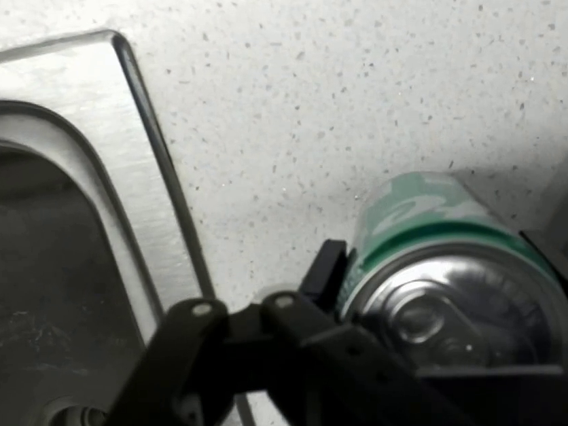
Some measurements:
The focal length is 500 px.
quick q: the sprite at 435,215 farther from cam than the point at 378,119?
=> no
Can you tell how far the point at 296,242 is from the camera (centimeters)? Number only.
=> 24.2
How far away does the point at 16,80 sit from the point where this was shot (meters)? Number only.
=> 0.250
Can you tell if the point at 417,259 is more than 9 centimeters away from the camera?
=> yes
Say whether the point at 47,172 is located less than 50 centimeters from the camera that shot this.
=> yes
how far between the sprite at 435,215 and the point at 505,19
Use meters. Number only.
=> 0.124
